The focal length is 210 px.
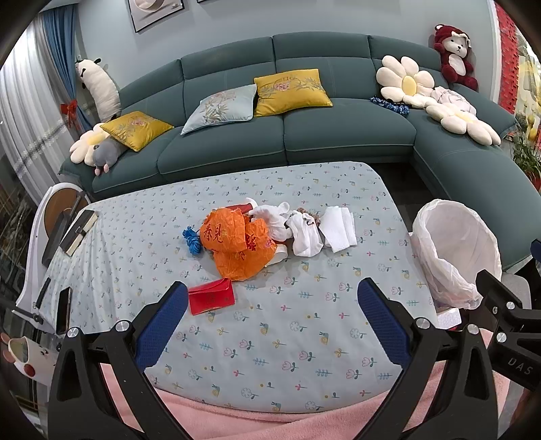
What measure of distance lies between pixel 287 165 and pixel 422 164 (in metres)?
0.679

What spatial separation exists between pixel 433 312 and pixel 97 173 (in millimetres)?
1767

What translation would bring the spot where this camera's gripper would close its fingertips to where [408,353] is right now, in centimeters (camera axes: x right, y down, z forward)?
(5.3, 1.7, -7.6)

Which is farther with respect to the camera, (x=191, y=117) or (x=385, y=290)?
(x=191, y=117)

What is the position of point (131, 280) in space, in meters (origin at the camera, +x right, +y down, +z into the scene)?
(-0.335, 0.145, 0.401)

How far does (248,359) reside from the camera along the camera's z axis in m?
0.270

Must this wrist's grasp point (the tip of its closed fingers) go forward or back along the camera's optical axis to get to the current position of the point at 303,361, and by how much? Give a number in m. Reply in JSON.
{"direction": "forward", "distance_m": 0.126}

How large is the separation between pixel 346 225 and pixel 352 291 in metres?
0.142

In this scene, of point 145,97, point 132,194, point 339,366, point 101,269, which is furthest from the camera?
point 145,97

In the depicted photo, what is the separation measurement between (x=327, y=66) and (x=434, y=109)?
0.753 metres

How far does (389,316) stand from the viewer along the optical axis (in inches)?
2.96

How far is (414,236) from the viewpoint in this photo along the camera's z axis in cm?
34.4

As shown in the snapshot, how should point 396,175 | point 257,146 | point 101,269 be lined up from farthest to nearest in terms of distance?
point 396,175 > point 257,146 > point 101,269

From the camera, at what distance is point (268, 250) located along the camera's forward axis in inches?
13.41

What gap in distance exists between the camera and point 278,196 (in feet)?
1.689

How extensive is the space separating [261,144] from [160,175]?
1.953ft

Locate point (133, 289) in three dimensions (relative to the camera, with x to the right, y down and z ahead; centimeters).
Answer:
(-31.8, 15.9, 38.4)

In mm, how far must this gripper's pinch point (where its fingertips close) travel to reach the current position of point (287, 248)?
277

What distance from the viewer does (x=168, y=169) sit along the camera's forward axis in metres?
1.009

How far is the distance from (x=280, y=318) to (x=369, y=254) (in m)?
0.202

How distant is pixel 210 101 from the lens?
1043 mm

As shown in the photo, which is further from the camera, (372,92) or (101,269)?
(372,92)

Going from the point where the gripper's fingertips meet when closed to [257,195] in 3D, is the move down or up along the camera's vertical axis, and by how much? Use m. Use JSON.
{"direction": "up", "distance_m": 0.097}

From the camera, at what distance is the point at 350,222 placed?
41.3cm

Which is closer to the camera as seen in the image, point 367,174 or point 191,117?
point 367,174

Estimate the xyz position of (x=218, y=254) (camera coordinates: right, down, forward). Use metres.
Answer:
(-0.100, 0.066, 0.384)

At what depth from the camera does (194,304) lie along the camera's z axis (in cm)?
34.0
